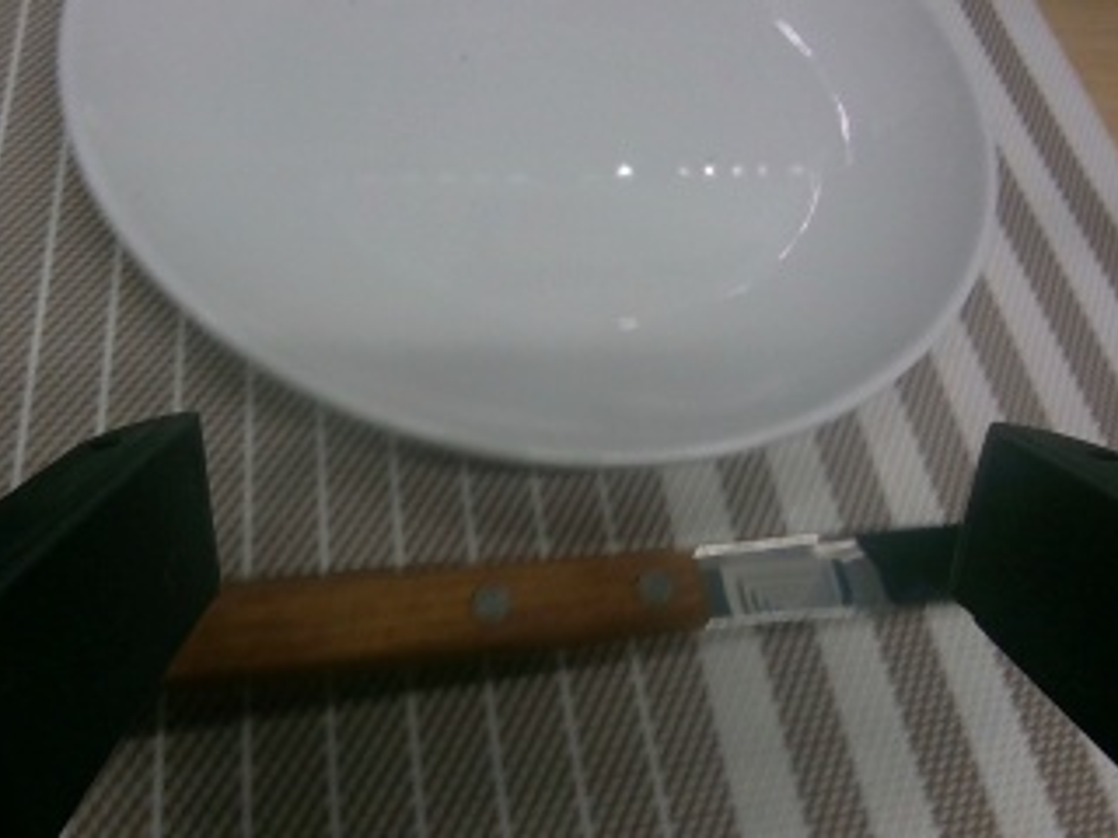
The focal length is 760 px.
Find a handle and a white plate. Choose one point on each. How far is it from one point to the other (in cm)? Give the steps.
Handle: at (351, 619), depth ≈ 11.5 cm
White plate: at (581, 228), depth ≈ 16.4 cm
Gap in the image plane ≈ 8.2 cm
Depth gap = 16.4 - 11.5 = 4.9 cm
Straight-line distance = √(gap in the image plane² + depth gap²) = √(8.2² + 4.9²) = 9.6 cm
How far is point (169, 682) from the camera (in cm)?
11.7
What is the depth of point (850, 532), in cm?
14.5
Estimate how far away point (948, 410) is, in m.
0.16
